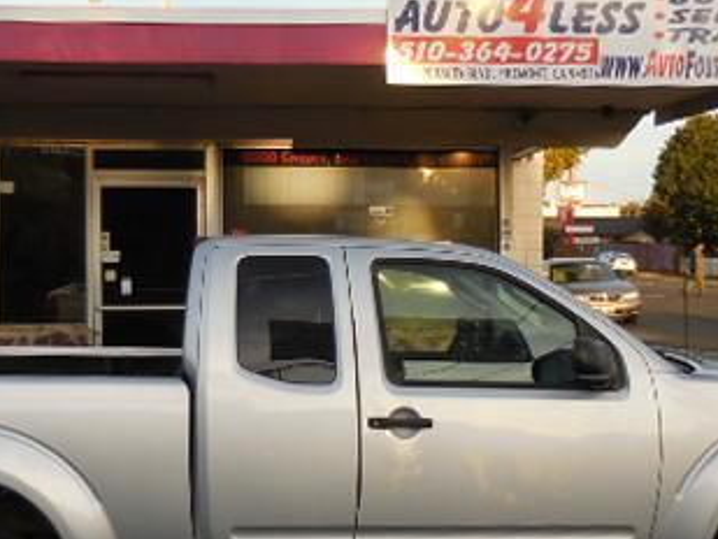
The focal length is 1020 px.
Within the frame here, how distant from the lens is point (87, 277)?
30.5ft

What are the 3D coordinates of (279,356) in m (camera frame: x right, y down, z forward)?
(-0.32, 0.35, 4.12)

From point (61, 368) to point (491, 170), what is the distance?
6375mm

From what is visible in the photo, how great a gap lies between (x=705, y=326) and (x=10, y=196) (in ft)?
60.2

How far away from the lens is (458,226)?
10276 millimetres

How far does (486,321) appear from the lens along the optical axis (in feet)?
15.0

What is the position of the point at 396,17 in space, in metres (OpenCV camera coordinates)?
(0.24, -1.69, 6.88)

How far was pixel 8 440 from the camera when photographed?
3.84 meters

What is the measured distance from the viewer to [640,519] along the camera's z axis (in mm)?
4209

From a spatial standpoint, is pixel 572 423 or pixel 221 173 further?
pixel 221 173

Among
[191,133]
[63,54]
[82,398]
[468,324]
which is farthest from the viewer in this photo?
[191,133]

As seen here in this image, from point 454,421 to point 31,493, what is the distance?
5.41 feet

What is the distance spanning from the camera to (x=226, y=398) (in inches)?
157

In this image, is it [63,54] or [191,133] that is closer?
[63,54]

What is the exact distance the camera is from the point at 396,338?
440 centimetres

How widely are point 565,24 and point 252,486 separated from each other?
436 centimetres

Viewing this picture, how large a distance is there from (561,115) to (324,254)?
5.51 m

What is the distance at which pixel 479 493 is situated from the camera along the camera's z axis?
409 cm

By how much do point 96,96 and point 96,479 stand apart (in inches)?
199

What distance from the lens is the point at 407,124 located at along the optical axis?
9.60 metres

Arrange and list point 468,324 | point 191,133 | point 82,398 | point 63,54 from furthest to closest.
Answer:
point 191,133
point 63,54
point 468,324
point 82,398

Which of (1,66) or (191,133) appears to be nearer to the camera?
(1,66)

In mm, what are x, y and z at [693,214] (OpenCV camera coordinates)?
(15015, -2490, 47602)
